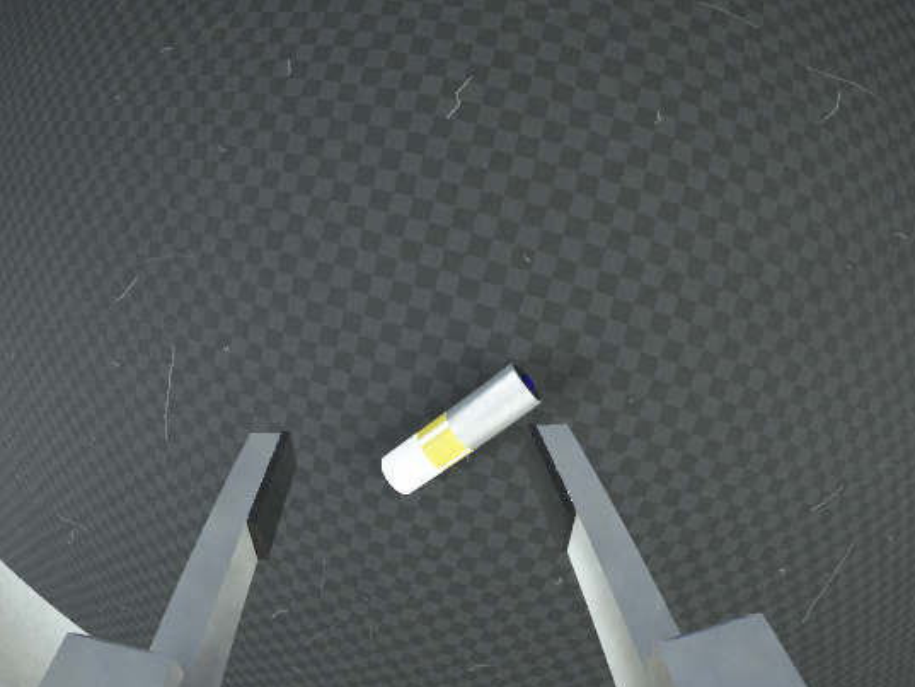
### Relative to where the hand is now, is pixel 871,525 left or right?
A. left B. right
B. right

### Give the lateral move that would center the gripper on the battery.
0.02 m right

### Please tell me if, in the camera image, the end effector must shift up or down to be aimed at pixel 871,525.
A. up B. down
B. down

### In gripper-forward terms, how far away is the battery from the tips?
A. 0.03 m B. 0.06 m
B. 0.06 m

